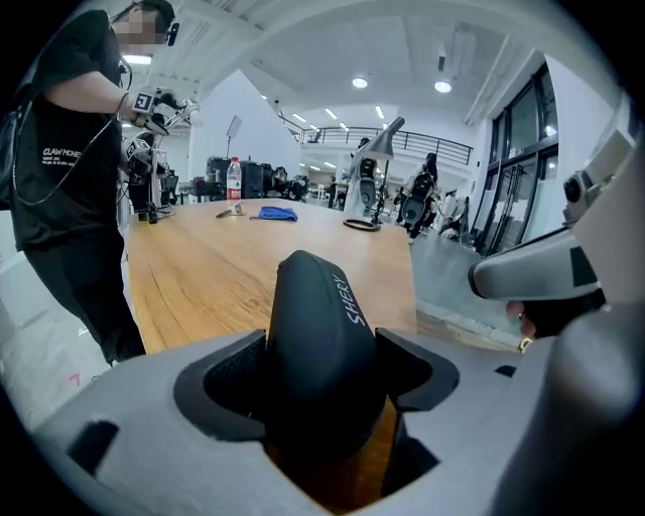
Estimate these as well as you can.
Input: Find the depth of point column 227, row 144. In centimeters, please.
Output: 258.9 centimeters
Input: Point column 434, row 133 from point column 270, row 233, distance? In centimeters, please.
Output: 719.9 centimeters
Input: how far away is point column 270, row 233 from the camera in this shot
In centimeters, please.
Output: 38.0 centimeters
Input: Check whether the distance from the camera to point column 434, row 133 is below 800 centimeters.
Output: Yes
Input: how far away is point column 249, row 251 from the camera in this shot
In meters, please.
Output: 0.271 meters
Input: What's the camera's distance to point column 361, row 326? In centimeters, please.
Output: 10.0 centimeters
